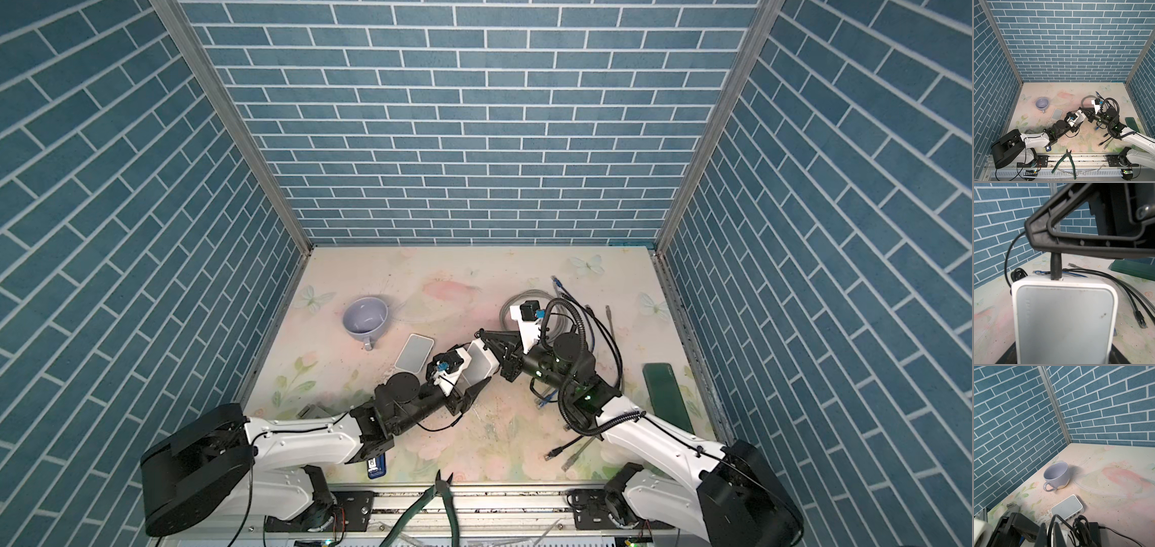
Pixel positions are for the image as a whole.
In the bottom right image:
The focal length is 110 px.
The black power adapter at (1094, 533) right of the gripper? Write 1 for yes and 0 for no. 1
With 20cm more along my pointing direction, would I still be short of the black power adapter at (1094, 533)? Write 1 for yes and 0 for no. 0
